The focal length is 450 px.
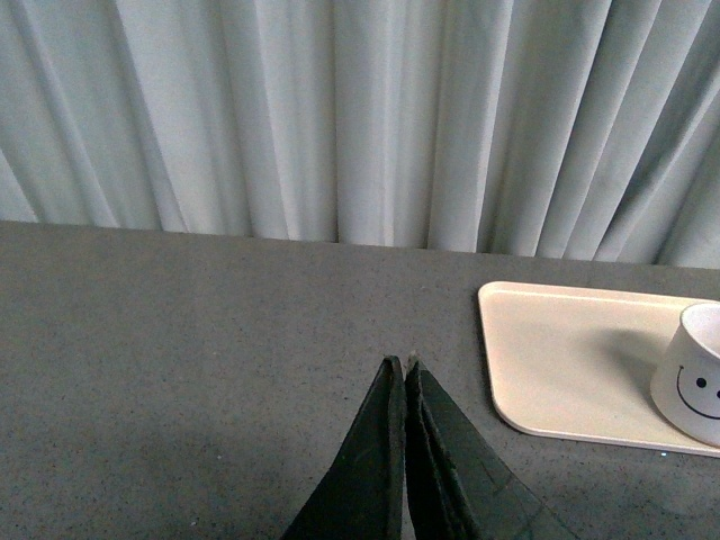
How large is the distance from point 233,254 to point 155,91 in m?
0.226

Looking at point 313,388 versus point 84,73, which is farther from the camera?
point 84,73

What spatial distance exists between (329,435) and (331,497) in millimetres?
318

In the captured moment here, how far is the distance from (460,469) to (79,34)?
26.47 inches

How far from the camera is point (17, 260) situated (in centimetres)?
60.7

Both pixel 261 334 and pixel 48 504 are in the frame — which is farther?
pixel 261 334

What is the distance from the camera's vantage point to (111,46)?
1.764ft

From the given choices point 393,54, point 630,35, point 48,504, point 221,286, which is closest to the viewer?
point 48,504

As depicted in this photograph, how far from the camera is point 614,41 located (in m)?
0.449

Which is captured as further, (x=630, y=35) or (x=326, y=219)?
(x=326, y=219)

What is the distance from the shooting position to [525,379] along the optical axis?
42.0cm

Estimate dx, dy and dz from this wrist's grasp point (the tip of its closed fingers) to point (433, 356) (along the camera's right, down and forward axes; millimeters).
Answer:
(65, 58, 347)

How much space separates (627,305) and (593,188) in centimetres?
15.0

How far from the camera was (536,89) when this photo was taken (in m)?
0.509

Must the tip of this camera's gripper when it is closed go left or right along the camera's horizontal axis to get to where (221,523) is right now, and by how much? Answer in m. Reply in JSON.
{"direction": "left", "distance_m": 0.103}

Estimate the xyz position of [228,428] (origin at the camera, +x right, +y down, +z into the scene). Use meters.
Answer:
(-0.107, 0.124, 0.367)

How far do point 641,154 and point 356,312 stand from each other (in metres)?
0.392

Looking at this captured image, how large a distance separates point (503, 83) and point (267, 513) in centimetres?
49.3

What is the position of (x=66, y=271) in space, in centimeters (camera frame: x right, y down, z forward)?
(-38.3, -0.7, 58.3)

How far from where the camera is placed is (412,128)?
57.6 cm

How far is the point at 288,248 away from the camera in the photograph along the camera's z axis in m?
0.653

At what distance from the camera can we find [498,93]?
519 millimetres

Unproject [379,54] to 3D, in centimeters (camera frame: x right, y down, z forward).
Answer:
(2.3, -24.7, 49.7)

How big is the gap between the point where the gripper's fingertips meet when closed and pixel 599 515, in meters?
0.299

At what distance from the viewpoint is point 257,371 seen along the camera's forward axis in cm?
42.5

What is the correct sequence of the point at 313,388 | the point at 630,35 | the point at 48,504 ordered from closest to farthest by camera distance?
the point at 48,504, the point at 313,388, the point at 630,35

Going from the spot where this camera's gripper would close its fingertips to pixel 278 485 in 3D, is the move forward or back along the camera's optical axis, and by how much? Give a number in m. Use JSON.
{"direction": "forward", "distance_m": 0.224}
